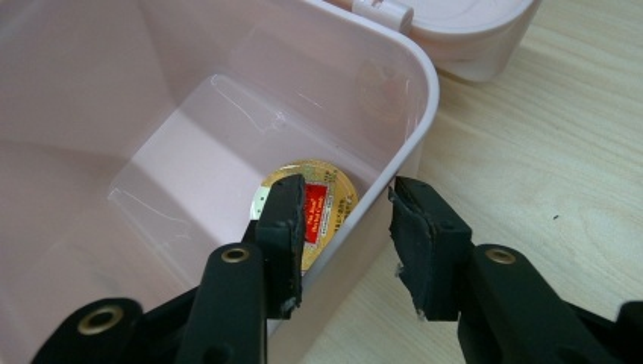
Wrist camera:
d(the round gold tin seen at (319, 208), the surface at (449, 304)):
13 cm
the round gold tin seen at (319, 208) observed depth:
20 cm
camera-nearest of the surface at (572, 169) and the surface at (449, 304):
the surface at (449, 304)
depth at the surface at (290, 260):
8 cm
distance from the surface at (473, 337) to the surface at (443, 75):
22 cm
